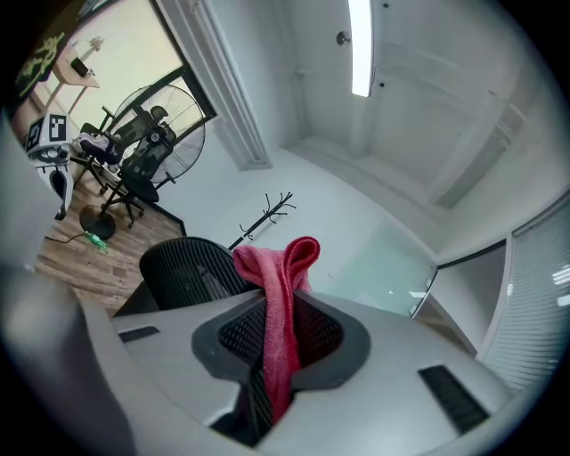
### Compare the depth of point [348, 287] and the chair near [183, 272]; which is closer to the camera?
chair near [183, 272]

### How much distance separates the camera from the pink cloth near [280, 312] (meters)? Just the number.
0.09

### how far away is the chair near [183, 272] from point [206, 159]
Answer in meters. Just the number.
2.55

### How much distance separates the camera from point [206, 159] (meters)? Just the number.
2.02

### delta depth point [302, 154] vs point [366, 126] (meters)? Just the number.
0.75

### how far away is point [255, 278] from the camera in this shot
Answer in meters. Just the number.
0.11

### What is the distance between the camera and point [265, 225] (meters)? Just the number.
1.77

